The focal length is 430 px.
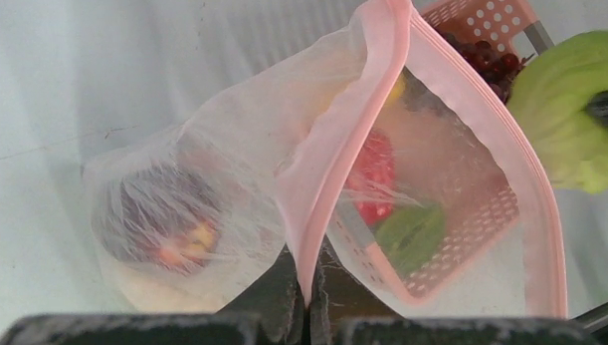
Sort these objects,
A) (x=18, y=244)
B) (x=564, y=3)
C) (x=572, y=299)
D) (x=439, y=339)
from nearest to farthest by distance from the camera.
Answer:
1. (x=439, y=339)
2. (x=18, y=244)
3. (x=572, y=299)
4. (x=564, y=3)

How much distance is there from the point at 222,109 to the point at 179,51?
68mm

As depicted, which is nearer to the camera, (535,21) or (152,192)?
(152,192)

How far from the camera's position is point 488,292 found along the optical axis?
0.452m

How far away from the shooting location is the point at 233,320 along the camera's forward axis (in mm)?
35

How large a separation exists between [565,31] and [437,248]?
38.2 centimetres

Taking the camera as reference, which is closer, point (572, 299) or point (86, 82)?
point (86, 82)

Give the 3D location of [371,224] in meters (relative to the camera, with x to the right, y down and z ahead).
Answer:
(0.063, 0.048, 0.393)

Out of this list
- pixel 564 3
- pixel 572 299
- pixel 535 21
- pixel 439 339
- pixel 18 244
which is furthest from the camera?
pixel 564 3

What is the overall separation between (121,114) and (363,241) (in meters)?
0.234

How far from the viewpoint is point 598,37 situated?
0.253m

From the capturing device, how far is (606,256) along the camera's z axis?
1.678ft

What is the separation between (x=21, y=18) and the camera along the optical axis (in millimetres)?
369

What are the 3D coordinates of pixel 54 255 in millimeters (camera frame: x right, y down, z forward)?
(-198, 66, 340)

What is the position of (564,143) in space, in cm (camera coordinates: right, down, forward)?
(15.6, -1.8, 25.1)

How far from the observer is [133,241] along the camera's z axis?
35.3 cm

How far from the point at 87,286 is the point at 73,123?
136 millimetres

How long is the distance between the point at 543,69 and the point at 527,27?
0.697ft

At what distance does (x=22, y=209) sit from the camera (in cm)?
34.0

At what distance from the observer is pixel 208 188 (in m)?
0.374

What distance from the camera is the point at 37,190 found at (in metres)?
0.346

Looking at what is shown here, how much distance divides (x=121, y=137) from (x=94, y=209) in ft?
0.217

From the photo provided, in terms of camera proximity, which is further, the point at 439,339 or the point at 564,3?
the point at 564,3
